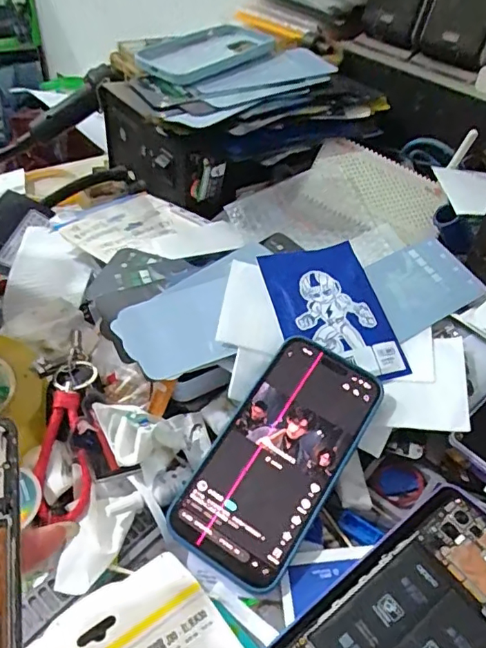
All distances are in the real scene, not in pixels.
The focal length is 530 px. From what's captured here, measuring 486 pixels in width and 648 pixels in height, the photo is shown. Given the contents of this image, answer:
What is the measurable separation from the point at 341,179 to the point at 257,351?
0.711ft

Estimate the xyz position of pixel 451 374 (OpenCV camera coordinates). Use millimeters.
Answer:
(155, 38, 392)

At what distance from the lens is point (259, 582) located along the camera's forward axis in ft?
1.05

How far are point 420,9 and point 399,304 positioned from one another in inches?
14.79

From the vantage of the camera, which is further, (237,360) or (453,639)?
(237,360)

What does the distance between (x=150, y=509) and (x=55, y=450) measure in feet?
0.25

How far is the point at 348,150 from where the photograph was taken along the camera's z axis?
0.55 m

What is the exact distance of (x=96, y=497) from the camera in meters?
0.35

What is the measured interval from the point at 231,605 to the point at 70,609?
0.09m

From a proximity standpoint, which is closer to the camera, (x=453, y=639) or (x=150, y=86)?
(x=453, y=639)

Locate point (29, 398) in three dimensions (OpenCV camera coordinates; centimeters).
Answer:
(-15.2, 5.3, 38.1)

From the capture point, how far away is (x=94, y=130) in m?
0.74

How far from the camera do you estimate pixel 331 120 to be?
555 mm

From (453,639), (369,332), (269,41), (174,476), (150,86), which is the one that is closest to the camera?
(453,639)

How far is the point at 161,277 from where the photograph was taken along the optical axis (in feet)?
1.46

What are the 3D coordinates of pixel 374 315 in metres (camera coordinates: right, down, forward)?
(0.105, -0.007, 0.423)

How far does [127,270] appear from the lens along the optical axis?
0.45m

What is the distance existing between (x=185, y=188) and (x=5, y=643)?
1.397 feet

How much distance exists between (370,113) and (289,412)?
372 mm

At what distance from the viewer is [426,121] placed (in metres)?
0.58

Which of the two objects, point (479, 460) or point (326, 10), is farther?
point (326, 10)

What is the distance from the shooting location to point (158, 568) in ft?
1.06

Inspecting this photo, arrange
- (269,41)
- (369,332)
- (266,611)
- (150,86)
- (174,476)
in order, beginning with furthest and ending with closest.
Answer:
(269,41), (150,86), (369,332), (174,476), (266,611)
